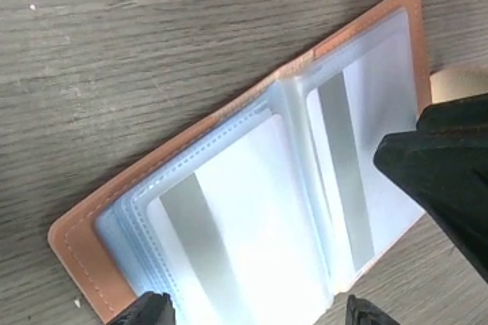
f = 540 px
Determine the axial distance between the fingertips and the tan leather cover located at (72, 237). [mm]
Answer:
12 mm
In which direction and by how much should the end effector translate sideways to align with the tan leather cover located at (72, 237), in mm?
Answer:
49 mm left
